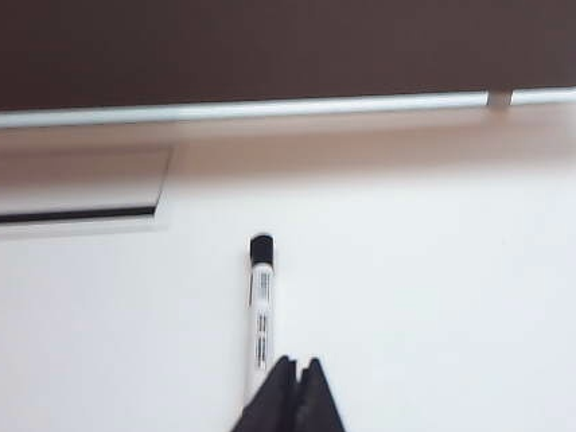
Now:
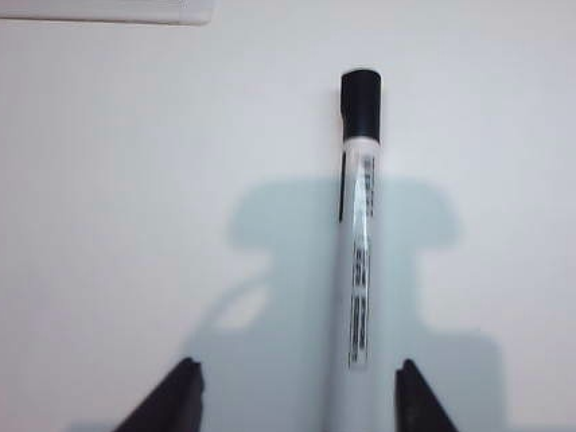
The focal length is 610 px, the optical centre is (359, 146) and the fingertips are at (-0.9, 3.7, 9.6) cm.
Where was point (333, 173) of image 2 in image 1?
[244, 286]
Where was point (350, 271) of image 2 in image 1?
[256, 326]
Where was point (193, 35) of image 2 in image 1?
[159, 233]
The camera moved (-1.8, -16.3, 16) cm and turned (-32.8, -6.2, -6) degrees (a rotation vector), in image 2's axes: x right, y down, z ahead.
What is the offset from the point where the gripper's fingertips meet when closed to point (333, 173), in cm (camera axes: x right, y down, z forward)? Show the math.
In image 1: (244, 286)
Lens distortion: small
Corrected for the turn = (244, 286) rotated by (32.8, 6.2, 6) degrees = (314, -84)
Disparity in y = -84 - 173 = -257 px
Pixels from centre = -84 - 146 = -230 px
Depth = (focal length · move down - pixels from centre · move ahead) / disparity = (610 · (-16.3) - (-230) · 16) / (-257) = (-9943 - (-3680)) / (-257) = -6263 / (-257) = 24.4 cm
Right of the camera = (x - centre x) · depth / focal length = (333 - 359) · 24.4 / 610 = -1.0 cm
Down from the camera = (y - centre y) · depth / focal length = (173 - 146) · 24.4 / 610 = 1.1 cm
From the fingertips = (right, down, depth) - fingertips = (-1.0, 1.1, 24.4) - (-0.9, 3.7, 9.6) = (-0.1, -2.6, 14.8) cm
If I closed now, would that point be between the fingertips? no
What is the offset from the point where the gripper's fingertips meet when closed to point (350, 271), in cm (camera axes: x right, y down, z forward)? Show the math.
In image 1: (256, 326)
Lens distortion: small
Corrected for the turn = (256, 326) rotated by (32.8, 6.2, 6) degrees = (325, -41)
Disparity in y = -41 - 271 = -312 px
Pixels from centre = -41 - 146 = -187 px
Depth = (focal length · move down - pixels from centre · move ahead) / disparity = (610 · (-16.3) - (-187) · 16) / (-312) = (-9943 - (-2992)) / (-312) = -6951 / (-312) = 22.3 cm
Right of the camera = (x - centre x) · depth / focal length = (350 - 359) · 22.3 / 610 = -0.3 cm
Down from the camera = (y - centre y) · depth / focal length = (271 - 146) · 22.3 / 610 = 4.6 cm
From the fingertips = (right, down, depth) - fingertips = (-0.3, 4.6, 22.3) - (-0.9, 3.7, 9.6) = (0.6, 0.9, 12.7) cm
If I closed now, would that point be between the fingertips? no
